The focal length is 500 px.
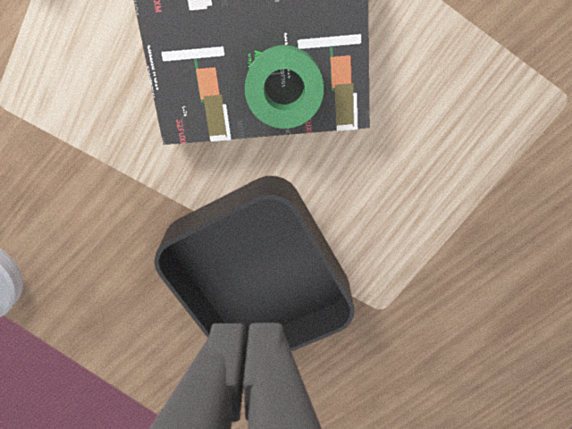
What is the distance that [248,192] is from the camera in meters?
0.44

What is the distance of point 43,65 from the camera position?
41.6 centimetres

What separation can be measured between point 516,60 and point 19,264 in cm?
50.6

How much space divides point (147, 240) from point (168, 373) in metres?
0.17

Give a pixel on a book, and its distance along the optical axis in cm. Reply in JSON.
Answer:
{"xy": [224, 49], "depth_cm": 38.5}

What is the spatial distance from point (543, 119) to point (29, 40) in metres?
0.44

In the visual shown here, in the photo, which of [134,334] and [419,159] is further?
[134,334]

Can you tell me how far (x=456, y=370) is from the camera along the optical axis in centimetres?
56.6

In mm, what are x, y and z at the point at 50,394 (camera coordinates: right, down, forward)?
(-883, 676, 1858)

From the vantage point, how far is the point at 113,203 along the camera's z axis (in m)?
0.47

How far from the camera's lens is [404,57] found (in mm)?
412

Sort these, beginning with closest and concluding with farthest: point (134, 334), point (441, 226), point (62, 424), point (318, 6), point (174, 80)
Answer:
point (318, 6), point (174, 80), point (441, 226), point (134, 334), point (62, 424)

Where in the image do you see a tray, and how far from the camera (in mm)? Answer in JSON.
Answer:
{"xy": [256, 264], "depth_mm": 500}

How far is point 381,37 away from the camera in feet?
1.33

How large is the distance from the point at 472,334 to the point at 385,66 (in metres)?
0.31

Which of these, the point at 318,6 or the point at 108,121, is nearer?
the point at 318,6

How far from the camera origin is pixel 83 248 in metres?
0.50

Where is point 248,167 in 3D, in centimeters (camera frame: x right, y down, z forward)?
(-3.4, -4.3, 45.6)

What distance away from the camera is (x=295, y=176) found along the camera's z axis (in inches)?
18.11
